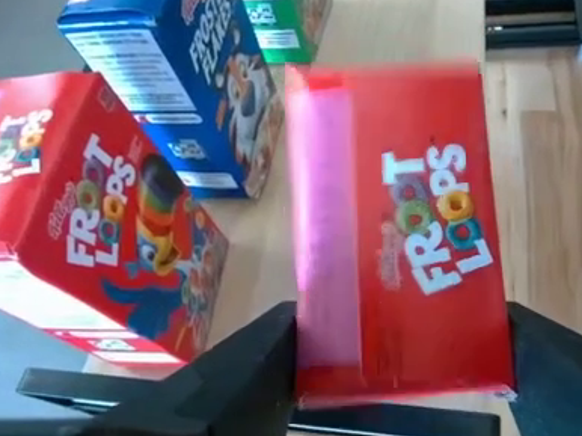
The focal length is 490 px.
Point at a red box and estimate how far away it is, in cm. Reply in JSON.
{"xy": [61, 227], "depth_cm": 14.7}
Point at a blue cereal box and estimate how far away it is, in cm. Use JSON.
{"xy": [154, 23], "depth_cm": 17.7}
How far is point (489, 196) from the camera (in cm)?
9.9
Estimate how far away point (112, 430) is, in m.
0.037
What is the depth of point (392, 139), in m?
0.101
